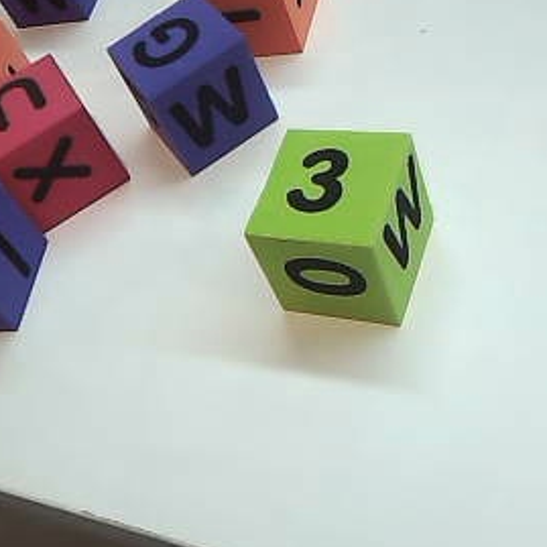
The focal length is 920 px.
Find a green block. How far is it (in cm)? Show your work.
Position in the image: (336, 234)
Endpoints: (327, 313), (352, 132)
Size in pixels = sqrt((352 - 327)^2 + (313 - 132)^2) = 183 px
Actual size: about 6.9 cm
Distance from the camera = focal length * actual size / size in pixels = 920 * 6.9 / 183 = 34.7 cm
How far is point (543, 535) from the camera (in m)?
0.284
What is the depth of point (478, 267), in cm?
34.7
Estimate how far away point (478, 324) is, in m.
0.334
